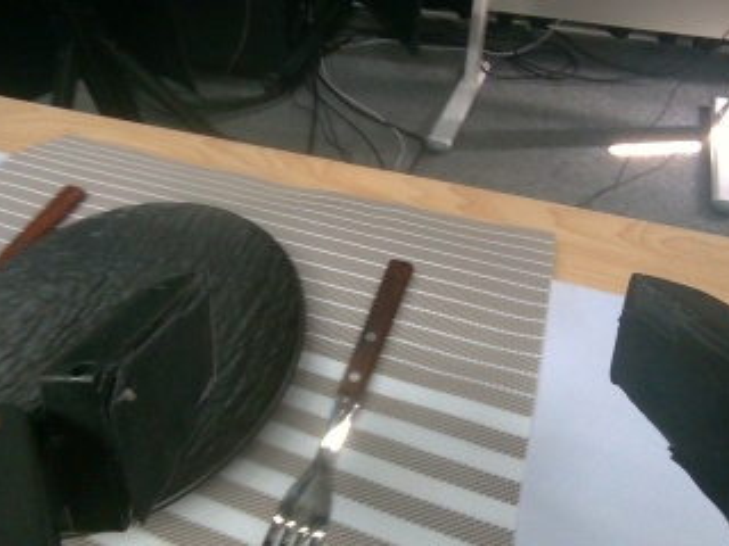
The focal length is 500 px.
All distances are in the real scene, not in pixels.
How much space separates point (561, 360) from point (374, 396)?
107mm

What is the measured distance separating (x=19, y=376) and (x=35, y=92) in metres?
1.240

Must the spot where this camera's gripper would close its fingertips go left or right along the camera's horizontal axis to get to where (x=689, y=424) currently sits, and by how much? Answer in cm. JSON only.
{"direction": "right", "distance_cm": 4.2}

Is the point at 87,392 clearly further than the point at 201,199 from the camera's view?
No

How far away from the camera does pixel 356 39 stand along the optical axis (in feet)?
6.215

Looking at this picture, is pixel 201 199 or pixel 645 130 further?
pixel 645 130

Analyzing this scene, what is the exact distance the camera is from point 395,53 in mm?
1812

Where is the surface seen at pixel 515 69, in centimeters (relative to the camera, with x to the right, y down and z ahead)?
(52.3, -70.4, 170.2)

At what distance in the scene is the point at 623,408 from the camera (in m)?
0.259

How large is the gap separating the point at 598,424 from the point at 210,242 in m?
0.251

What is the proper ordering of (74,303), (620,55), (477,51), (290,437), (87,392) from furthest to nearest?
1. (620,55)
2. (477,51)
3. (74,303)
4. (290,437)
5. (87,392)

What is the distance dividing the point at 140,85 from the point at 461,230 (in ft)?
4.415

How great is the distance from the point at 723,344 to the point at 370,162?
139.0cm

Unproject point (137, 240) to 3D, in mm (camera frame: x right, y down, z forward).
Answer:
(-151, -22, 328)

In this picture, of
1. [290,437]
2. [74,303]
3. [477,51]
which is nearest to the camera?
[290,437]

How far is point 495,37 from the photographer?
1.840 m

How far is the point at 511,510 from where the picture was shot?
0.752ft

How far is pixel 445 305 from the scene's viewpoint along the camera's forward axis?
0.306m

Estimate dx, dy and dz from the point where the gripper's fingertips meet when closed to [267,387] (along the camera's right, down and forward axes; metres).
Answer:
(-0.058, 0.052, 0.140)

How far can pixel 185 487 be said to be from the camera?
218 millimetres

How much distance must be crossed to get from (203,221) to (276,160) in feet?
0.431

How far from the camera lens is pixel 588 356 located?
0.280 metres

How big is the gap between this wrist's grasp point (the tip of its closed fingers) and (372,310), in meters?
0.185

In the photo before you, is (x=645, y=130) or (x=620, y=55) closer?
(x=645, y=130)

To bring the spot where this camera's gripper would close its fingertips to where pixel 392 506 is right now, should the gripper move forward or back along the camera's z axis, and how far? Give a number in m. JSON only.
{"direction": "forward", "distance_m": 0.120}

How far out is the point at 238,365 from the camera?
0.882ft

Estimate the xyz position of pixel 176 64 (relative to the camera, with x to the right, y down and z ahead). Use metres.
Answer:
(-0.545, -0.606, 1.431)
